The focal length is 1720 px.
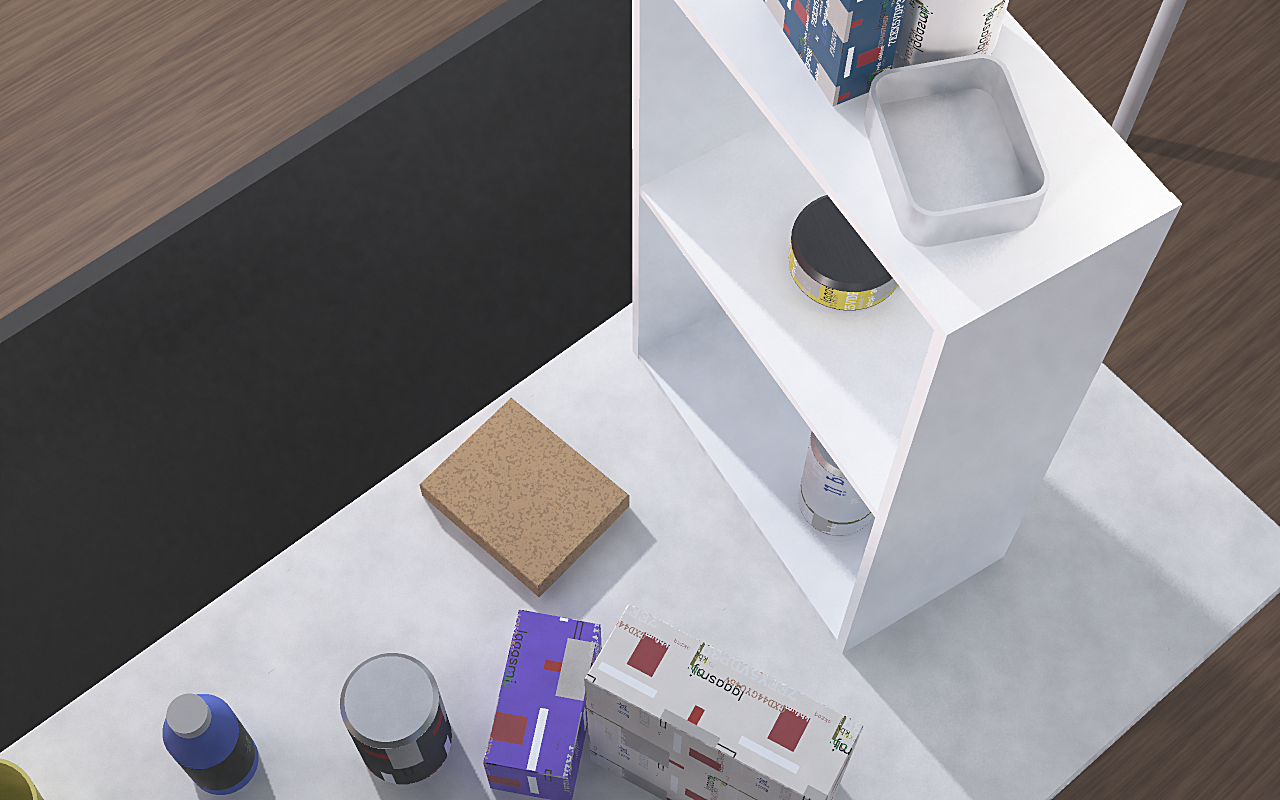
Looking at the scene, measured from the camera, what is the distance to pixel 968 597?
4.711 ft

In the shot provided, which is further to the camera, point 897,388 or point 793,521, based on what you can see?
point 793,521

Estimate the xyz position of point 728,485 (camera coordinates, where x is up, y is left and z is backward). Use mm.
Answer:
(-73, -76, -1476)

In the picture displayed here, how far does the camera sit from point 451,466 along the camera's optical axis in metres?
1.46

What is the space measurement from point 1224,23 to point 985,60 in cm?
183.3

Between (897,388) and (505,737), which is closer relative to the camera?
(897,388)

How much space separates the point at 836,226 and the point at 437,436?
94.2 centimetres

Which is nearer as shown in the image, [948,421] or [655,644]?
[948,421]

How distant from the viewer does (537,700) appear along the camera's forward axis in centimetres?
131.6

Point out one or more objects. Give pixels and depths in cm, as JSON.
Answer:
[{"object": "box", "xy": [542, 707], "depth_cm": 131.3}, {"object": "bottle", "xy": [210, 743], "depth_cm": 127.3}]

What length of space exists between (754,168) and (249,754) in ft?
1.96

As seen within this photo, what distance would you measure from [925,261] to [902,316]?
0.29 m

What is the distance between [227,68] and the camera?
102.16 inches

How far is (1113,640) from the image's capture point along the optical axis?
1419 mm

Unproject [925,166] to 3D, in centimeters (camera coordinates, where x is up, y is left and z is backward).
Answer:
(13.4, -16.4, -98.7)

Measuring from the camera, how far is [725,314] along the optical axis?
1549mm

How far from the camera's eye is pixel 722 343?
5.038 feet

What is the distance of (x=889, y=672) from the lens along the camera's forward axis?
1406 mm
